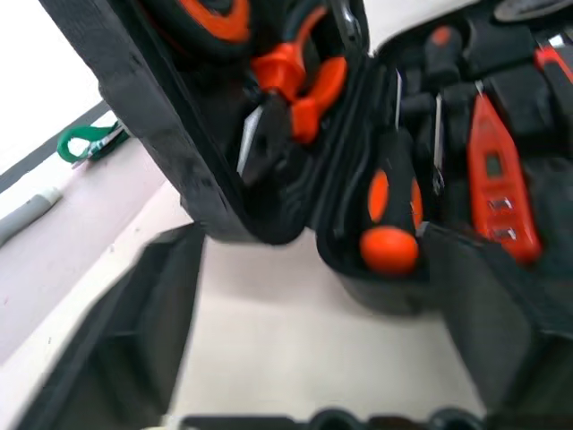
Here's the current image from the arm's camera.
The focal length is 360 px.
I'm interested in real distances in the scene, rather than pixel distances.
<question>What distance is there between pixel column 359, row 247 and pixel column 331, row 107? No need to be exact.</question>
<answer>87 mm</answer>
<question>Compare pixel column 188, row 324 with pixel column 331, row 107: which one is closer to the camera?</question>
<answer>pixel column 188, row 324</answer>
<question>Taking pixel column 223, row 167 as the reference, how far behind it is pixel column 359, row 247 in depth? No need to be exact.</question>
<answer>22 mm</answer>
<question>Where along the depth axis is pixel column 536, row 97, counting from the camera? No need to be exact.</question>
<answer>152 mm</answer>
